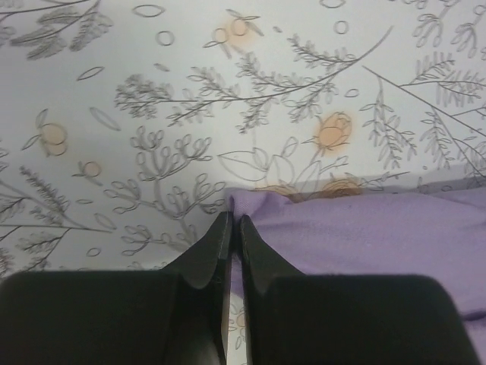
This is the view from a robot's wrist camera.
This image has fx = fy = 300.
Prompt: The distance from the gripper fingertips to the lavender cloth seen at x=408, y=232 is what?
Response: My estimate: 4.3 inches.

